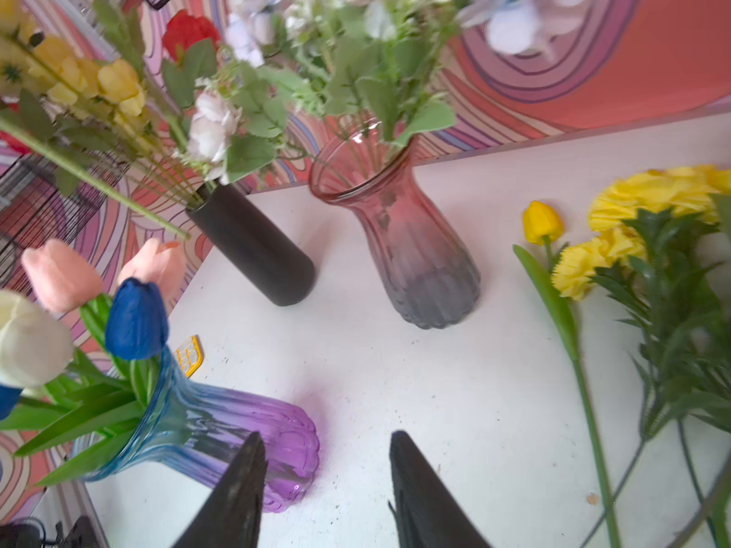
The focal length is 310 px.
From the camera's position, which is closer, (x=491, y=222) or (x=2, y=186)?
(x=491, y=222)

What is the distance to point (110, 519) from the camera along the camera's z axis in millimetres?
445

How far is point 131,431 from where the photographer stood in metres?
0.196

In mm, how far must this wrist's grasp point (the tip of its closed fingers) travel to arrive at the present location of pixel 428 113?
175

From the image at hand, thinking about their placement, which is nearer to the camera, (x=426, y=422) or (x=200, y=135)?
(x=200, y=135)

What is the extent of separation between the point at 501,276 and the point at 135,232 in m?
0.787

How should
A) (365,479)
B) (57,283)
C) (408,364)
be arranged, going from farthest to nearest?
(408,364)
(365,479)
(57,283)

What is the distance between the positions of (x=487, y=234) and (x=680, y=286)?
0.605 feet

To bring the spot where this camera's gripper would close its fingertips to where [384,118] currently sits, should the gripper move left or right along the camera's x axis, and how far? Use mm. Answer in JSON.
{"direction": "right", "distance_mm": 23}

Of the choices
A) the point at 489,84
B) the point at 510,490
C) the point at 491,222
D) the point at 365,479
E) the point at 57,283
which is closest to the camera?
the point at 57,283

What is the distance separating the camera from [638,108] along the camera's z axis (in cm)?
42.5

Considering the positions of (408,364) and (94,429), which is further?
(408,364)

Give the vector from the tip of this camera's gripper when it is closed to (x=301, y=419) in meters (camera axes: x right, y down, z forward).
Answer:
(-0.066, 0.112, 0.265)

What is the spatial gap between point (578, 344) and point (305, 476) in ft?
0.984

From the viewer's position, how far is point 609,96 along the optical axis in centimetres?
42.8

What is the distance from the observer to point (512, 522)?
0.863 feet

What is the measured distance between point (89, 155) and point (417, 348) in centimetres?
47.1

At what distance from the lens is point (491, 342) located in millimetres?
346

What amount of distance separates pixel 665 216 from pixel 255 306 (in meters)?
0.542

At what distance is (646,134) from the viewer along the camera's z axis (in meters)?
0.403

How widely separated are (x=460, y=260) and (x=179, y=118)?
1.313ft

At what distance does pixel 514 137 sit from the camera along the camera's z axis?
505mm

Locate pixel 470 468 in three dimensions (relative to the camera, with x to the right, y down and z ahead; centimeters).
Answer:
(9.2, 16.4, 29.4)

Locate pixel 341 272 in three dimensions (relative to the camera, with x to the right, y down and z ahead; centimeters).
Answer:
(-4.4, -0.2, 50.7)

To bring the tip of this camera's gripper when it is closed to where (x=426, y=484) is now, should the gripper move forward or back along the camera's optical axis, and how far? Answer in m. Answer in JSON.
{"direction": "back", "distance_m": 0.021}

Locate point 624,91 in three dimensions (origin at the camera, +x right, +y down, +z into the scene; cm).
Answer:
(31.0, -20.7, 41.9)

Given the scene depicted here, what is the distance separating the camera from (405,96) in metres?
0.198
